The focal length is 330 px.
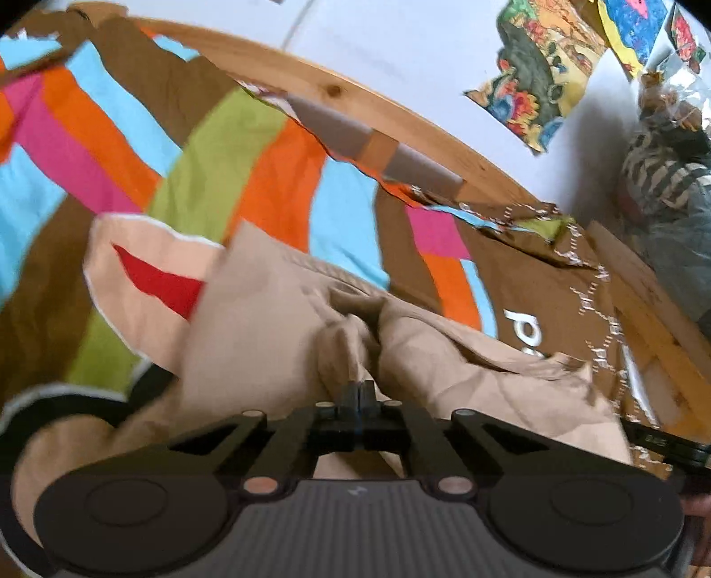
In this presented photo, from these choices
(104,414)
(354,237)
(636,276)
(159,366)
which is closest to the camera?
(104,414)

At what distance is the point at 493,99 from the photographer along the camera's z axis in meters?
0.516

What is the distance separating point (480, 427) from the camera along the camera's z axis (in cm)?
8.3

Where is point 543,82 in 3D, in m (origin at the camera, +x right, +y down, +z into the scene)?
(0.371, -0.419, 0.493)

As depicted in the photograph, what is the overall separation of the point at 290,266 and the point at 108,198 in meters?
0.152

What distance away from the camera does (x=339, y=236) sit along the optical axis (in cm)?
36.3

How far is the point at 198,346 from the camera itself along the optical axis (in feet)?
0.553

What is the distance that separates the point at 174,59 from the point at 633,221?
850 mm

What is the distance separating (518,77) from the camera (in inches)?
19.20

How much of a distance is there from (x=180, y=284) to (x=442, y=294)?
27.3cm

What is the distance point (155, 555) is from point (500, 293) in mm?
474

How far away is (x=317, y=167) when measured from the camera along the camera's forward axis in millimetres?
409

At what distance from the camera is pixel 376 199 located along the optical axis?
454 mm

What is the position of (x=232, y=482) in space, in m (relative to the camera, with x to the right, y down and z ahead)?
(-0.027, 0.041, 0.059)

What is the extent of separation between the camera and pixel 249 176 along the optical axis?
31.7 cm

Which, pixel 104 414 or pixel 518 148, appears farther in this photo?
pixel 518 148

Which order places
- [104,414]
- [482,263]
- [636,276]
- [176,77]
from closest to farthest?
[104,414] < [176,77] < [482,263] < [636,276]

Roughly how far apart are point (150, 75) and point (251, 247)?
8.10 inches

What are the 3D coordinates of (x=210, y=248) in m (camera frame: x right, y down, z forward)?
(-0.119, -0.035, 0.256)

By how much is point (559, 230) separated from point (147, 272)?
0.626m

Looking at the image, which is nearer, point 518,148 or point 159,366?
point 159,366

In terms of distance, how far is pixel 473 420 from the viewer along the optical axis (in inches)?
3.45

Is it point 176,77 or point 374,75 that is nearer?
point 176,77
